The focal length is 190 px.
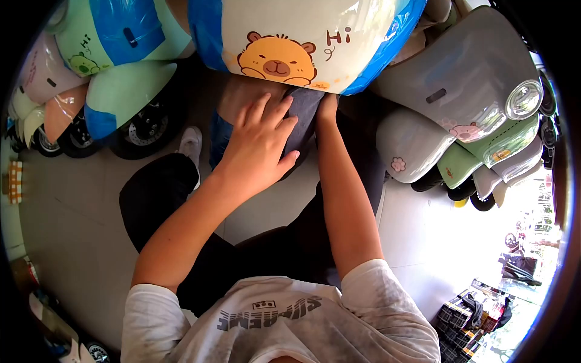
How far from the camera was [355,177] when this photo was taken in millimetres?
335

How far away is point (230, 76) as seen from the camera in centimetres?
33.3

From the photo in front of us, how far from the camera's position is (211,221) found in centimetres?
23.6

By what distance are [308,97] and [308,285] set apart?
38.9 centimetres

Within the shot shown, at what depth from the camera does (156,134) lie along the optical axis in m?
0.613

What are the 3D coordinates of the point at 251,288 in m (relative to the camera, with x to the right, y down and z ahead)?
(-0.066, 0.223, 0.346)

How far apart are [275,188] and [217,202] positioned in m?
0.762

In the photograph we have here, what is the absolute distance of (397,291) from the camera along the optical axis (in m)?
0.199

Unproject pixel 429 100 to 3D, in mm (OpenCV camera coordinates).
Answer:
(357, -202, 315)

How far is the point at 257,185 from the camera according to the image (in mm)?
249

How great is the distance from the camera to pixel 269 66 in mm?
227

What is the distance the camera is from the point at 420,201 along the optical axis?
3.187 feet

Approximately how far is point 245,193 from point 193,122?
2.114 feet

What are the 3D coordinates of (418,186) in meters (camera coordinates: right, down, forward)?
(0.730, 0.015, 0.805)

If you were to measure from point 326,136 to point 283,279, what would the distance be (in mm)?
323

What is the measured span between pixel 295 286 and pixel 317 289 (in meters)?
0.048

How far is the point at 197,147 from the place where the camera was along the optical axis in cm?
72.4

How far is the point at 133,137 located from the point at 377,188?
0.829m
